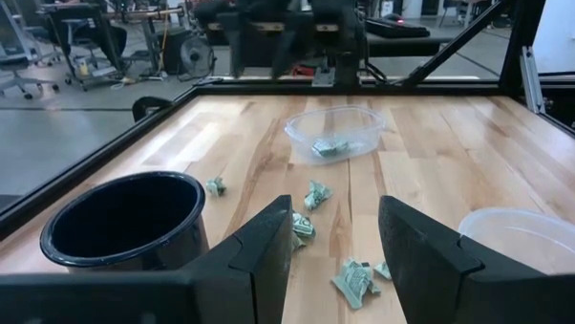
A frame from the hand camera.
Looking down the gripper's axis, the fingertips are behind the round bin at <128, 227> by 5 in.
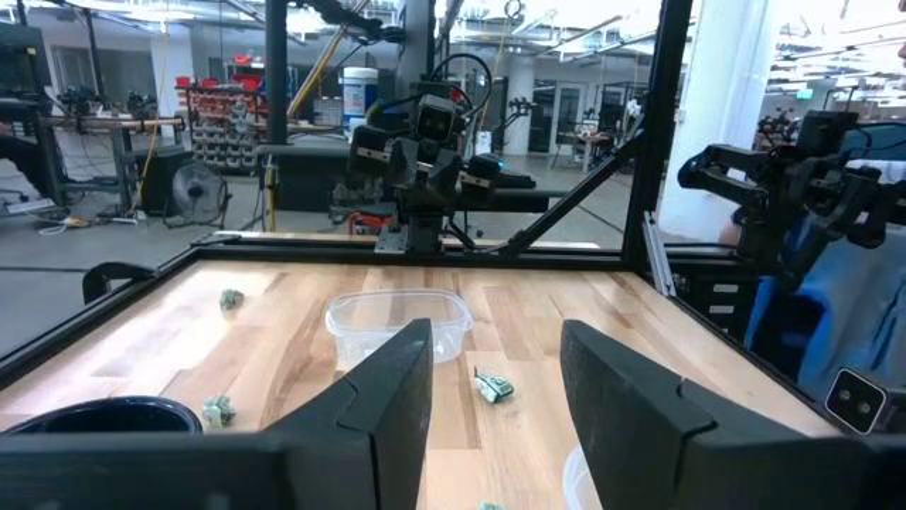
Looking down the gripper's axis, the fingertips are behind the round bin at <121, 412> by 5 in.
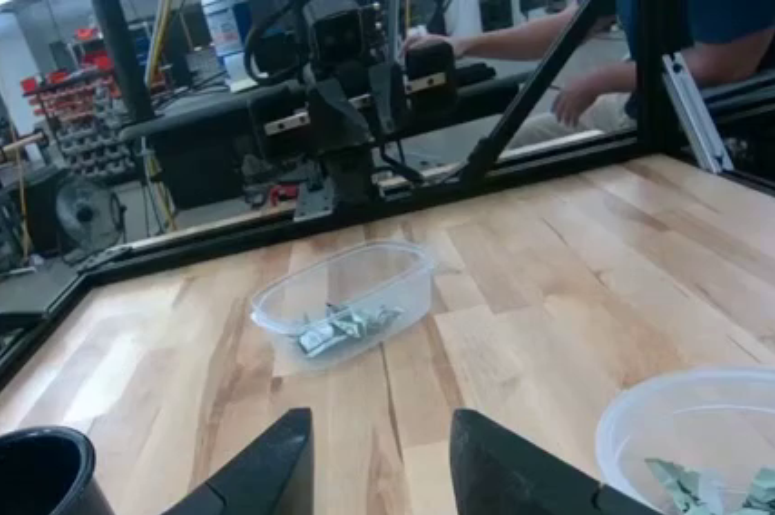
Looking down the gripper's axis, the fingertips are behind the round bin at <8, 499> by 5 in.
